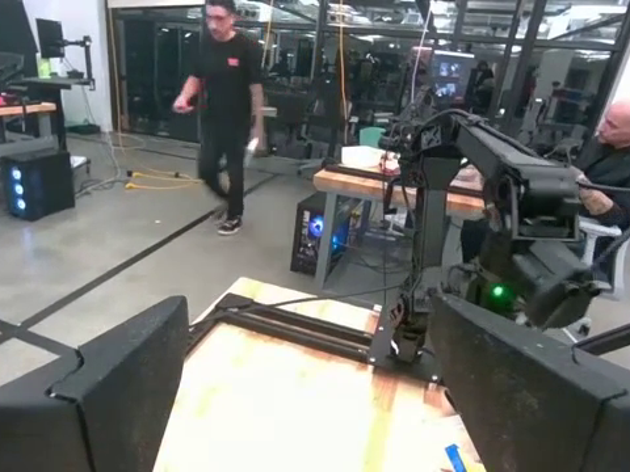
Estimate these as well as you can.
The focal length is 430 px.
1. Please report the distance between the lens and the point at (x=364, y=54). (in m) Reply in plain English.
The point at (x=364, y=54) has a depth from the camera of 4.43 meters.
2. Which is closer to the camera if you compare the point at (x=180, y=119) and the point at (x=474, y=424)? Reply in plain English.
The nearer to the camera, of the point at (x=180, y=119) and the point at (x=474, y=424), is the point at (x=474, y=424).
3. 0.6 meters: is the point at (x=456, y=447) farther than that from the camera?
No
